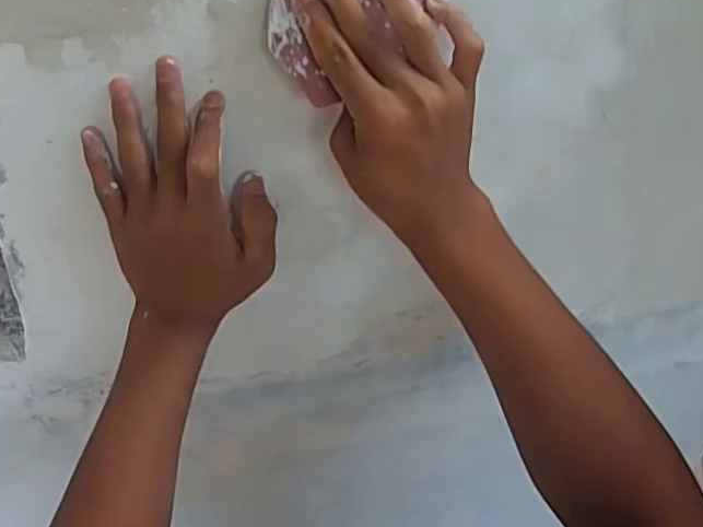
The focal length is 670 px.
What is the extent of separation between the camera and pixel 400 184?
364 mm

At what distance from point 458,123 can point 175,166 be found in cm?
16.6

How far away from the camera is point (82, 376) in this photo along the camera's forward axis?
1.650 ft

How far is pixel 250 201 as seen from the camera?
0.416 metres

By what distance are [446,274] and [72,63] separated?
0.808ft

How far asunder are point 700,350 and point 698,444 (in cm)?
34.9

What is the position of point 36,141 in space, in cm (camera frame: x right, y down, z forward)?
(-19.1, -7.0, 37.2)

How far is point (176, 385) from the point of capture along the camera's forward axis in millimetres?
409

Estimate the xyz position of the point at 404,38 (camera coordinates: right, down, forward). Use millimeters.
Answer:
(30, -118, 342)

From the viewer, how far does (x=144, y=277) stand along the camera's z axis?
0.419 metres

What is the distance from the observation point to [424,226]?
0.379m

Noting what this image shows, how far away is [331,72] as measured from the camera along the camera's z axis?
350mm

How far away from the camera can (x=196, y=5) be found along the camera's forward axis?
0.346 metres

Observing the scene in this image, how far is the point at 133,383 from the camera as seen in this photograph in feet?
1.321

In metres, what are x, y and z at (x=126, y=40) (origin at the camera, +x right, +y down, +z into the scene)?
(-0.126, -0.124, 0.348)

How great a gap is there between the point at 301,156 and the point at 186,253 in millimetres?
95
